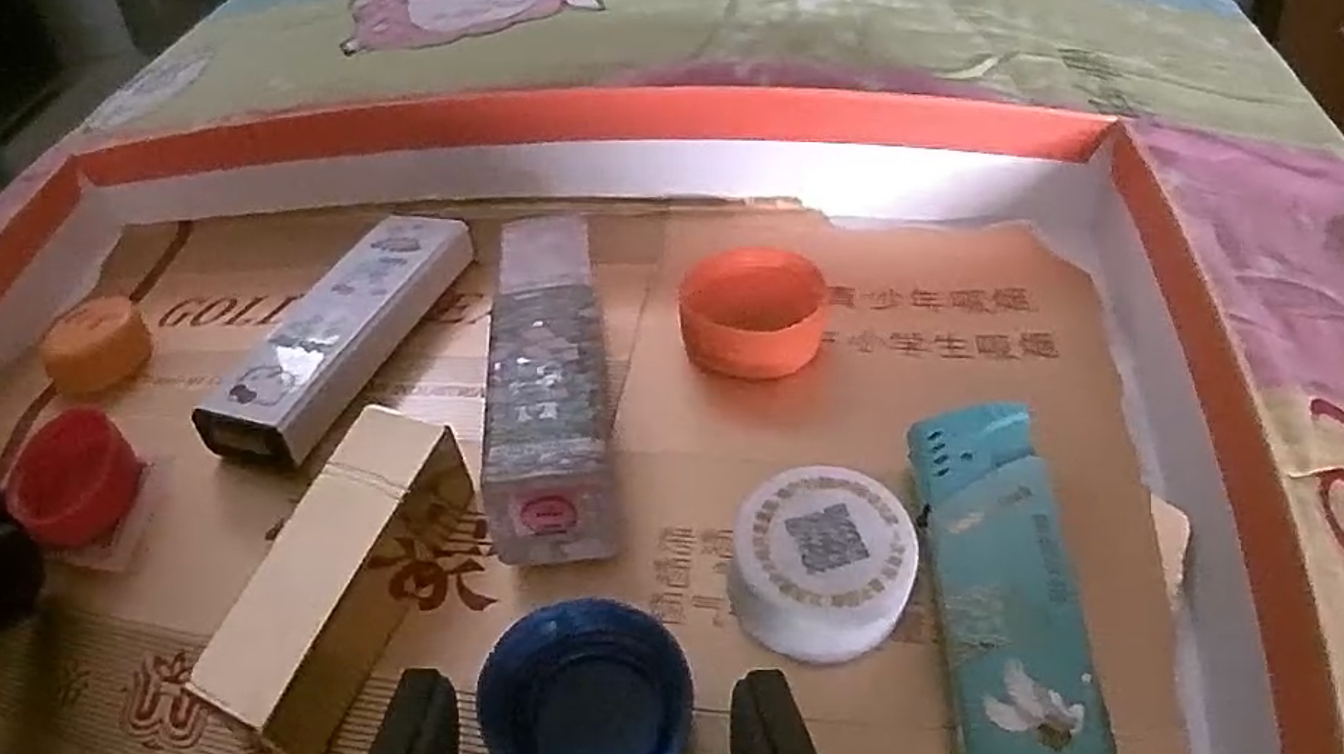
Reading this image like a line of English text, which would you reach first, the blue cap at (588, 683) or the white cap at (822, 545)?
the blue cap

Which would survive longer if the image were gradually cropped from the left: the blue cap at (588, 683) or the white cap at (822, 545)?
the white cap

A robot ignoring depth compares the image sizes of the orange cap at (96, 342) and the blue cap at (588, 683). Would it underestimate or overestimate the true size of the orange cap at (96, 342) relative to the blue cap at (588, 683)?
underestimate

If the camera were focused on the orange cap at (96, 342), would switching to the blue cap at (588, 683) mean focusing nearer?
yes

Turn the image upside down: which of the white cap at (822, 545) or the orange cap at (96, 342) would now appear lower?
the orange cap

